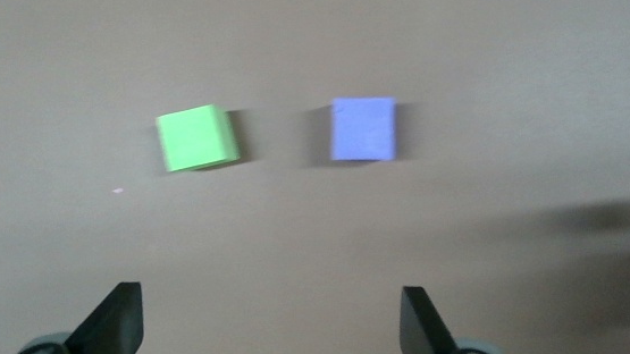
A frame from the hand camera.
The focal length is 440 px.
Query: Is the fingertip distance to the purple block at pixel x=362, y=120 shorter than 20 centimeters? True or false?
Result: False.
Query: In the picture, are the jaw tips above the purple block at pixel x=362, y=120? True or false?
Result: False.
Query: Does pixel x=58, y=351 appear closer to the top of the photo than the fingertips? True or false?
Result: False.
